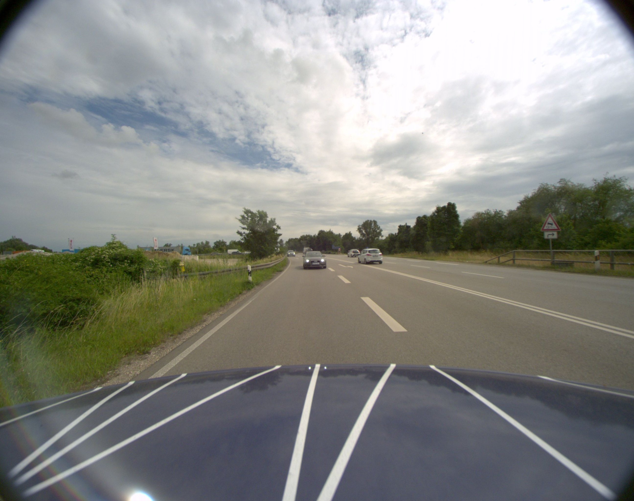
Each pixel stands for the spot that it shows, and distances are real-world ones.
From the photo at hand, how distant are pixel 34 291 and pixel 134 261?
8115 mm

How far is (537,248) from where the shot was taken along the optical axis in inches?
1064

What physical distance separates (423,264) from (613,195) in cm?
2589

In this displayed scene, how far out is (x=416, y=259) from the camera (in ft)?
95.3

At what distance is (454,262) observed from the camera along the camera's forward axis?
74.7 feet

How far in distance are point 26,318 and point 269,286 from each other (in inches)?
278

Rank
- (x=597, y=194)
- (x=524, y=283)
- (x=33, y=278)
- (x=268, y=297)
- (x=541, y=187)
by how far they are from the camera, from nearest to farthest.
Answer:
(x=33, y=278) → (x=268, y=297) → (x=524, y=283) → (x=597, y=194) → (x=541, y=187)

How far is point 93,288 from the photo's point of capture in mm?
4459

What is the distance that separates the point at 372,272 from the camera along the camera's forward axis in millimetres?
15277

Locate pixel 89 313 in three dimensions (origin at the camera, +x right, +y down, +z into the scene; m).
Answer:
(-5.36, 1.41, 5.22)

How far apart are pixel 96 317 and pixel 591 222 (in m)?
43.9

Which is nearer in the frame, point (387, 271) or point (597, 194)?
point (387, 271)

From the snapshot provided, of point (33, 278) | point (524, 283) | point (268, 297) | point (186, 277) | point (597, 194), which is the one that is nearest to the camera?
point (33, 278)

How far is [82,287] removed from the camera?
438cm

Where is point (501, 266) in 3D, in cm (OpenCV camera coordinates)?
(1319, 96, 1602)

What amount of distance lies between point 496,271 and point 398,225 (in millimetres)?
55094

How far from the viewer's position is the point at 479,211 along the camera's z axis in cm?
3821

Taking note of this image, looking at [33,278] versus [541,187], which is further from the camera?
[541,187]

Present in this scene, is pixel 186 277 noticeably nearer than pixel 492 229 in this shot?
Yes

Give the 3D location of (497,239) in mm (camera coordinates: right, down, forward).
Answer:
(30038, -2301, 37402)

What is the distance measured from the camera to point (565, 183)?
97.1ft

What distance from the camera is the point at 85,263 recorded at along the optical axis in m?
10.5

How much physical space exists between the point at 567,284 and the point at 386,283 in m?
6.96
